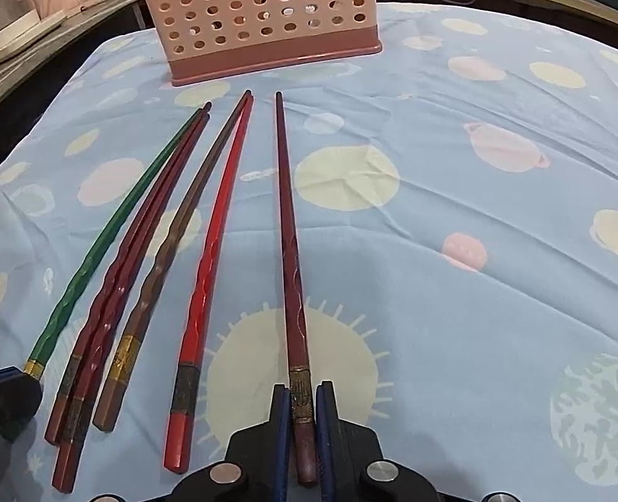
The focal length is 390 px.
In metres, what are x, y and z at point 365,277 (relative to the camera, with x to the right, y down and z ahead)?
(0.022, 0.010, 0.152)

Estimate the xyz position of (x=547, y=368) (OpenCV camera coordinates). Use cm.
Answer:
(8.6, 3.9, 11.6)

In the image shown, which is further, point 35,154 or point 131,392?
point 35,154

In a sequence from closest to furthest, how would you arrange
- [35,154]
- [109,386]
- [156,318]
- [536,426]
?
1. [536,426]
2. [109,386]
3. [156,318]
4. [35,154]

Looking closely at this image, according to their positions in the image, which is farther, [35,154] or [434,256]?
[35,154]

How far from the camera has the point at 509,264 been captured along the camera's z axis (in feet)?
0.48

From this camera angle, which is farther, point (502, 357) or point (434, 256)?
point (434, 256)

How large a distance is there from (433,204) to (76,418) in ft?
0.58

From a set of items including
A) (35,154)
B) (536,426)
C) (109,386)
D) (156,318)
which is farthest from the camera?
(35,154)

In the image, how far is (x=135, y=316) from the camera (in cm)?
14.9

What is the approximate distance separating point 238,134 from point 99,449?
0.19 meters

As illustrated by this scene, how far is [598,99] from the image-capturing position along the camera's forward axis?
233mm

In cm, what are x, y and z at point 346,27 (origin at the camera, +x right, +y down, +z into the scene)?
(3.1, -18.5, 28.2)

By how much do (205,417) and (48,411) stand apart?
0.250ft

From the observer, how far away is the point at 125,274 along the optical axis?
0.17 m

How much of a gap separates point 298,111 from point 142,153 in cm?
10.6

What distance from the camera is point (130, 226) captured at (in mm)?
188

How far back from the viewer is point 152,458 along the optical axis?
0.11m

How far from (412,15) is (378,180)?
297 mm

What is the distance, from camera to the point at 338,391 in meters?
0.12

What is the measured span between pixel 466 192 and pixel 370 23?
19.5 centimetres

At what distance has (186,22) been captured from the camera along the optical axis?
267 mm

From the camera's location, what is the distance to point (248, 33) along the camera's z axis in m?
0.28
